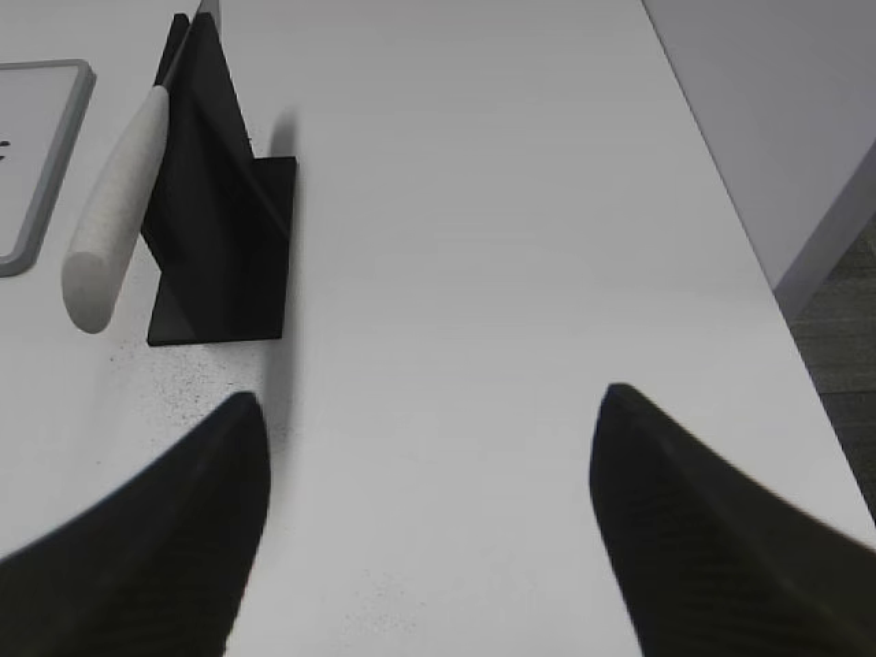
Question: If one sentence says the stand seen at column 219, row 233 is not left of centre and another says the stand seen at column 219, row 233 is not right of centre, which sentence is wrong, the first or the second?
Answer: the first

Question: Suppose the robot wants the stand seen at column 219, row 233 to leave its view as fast as possible. Should it rotate the camera left or right?
Answer: right

